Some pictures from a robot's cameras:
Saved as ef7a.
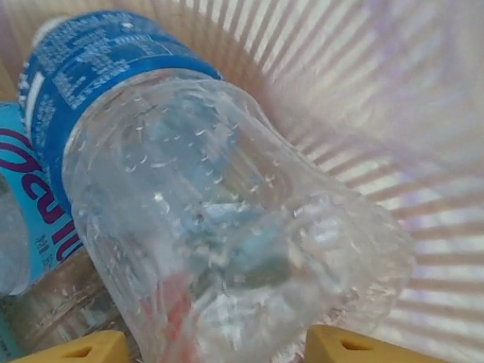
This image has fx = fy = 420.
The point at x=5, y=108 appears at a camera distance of 15.3 cm.
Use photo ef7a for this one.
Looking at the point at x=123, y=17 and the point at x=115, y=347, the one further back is the point at x=123, y=17.
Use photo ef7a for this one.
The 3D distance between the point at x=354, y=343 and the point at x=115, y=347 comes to 4.8 cm.
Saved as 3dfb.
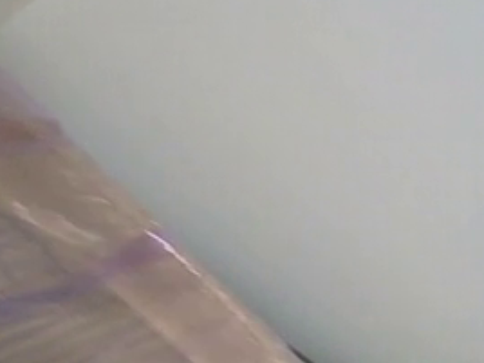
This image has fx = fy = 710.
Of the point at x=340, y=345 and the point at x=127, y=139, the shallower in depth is the point at x=127, y=139.
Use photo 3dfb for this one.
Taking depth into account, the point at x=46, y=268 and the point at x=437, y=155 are 50.1 cm apart.
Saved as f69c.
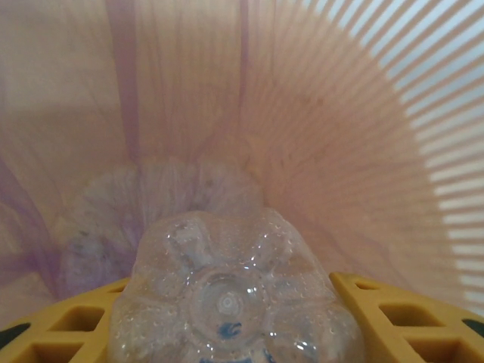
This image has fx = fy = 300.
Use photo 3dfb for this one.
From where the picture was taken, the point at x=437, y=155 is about 61.2 cm away.
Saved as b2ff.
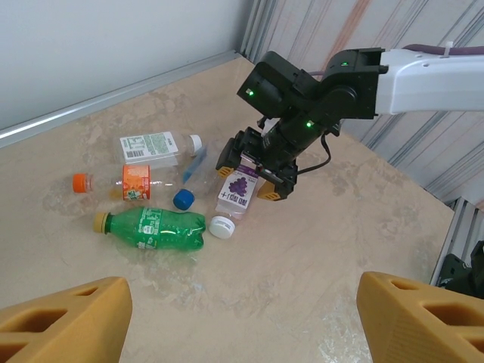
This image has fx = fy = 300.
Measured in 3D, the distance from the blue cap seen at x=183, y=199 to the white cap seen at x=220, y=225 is 7.6 cm.
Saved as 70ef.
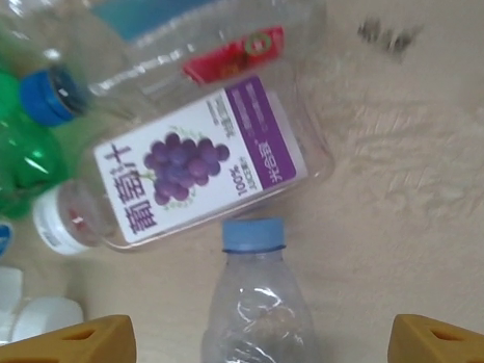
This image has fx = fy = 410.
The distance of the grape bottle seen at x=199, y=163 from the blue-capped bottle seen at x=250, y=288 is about 6.9 cm.
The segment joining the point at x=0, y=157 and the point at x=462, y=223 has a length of 24.6 cm.
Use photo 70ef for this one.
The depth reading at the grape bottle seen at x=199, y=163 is 19.9 cm.
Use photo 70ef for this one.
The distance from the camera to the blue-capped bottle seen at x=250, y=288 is 21.0 cm.
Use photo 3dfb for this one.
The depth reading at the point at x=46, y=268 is 15.6 cm.
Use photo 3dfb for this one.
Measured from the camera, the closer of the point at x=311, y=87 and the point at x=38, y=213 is the point at x=38, y=213.
